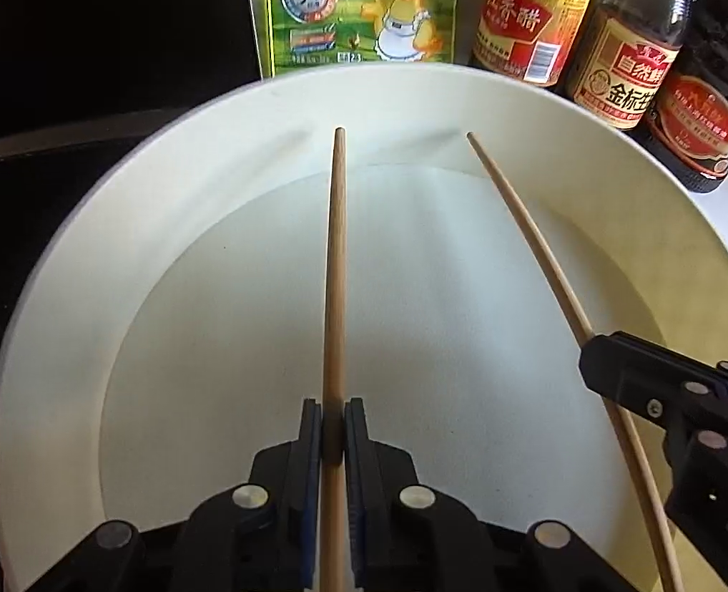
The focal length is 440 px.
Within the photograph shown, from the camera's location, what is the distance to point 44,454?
0.11 metres

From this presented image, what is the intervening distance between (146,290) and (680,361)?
7.97 inches

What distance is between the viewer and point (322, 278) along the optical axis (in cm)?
18.7

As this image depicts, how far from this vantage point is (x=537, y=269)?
0.20 m

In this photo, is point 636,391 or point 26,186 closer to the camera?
point 636,391

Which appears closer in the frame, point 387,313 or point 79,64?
point 387,313

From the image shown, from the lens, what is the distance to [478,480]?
154mm

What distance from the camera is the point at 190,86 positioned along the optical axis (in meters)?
0.24

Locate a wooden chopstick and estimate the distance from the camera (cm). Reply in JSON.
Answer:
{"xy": [337, 265], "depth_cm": 15.5}

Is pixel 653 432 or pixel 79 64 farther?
pixel 79 64

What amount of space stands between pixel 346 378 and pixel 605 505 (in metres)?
0.12

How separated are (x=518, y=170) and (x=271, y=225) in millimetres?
125

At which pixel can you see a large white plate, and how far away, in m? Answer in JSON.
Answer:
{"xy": [61, 294], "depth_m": 0.128}

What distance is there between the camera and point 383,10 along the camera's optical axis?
9.49 inches

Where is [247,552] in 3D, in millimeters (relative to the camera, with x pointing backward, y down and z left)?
(-67, 46, 20)

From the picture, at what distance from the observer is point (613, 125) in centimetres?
25.8

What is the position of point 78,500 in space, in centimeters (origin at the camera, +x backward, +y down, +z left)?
(-12.3, 7.6, 10.4)

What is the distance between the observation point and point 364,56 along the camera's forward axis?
0.26 meters

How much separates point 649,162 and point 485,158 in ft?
0.26
